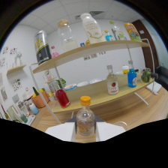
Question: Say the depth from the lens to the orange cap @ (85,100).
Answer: 89 millimeters.

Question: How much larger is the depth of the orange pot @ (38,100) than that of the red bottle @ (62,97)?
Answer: 344 millimeters.

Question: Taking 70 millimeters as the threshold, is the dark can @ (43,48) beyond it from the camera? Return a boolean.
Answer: True

